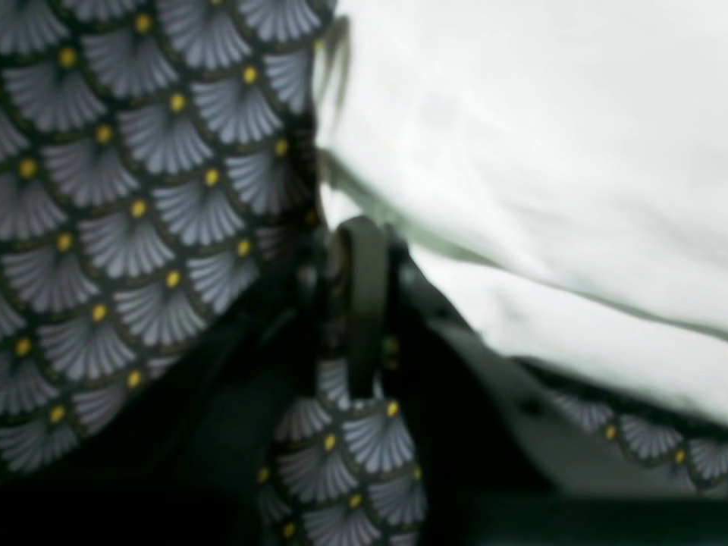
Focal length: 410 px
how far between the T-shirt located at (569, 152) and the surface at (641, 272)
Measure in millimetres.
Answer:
61 millimetres
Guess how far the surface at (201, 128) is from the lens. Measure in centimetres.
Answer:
14.7 centimetres
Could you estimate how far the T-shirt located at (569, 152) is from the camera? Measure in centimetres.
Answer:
17.4 centimetres
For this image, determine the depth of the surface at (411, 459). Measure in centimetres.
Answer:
16.9 centimetres
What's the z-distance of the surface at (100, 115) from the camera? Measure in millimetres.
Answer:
139 millimetres
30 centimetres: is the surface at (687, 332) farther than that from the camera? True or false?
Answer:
False
